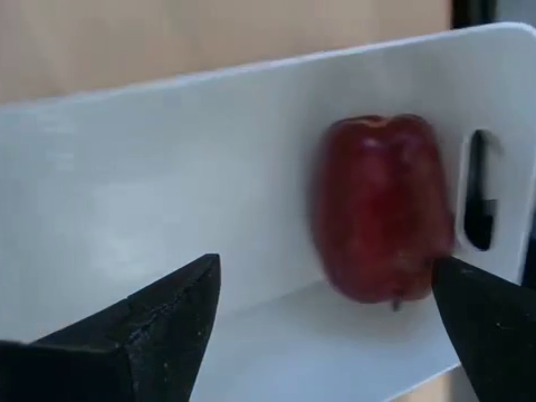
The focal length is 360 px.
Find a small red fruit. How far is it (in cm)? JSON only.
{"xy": [384, 207], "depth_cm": 15.7}
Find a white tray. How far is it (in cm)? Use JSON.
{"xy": [154, 178], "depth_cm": 16.4}
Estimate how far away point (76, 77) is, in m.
0.139
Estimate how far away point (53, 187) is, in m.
0.149
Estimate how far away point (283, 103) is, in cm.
17.4
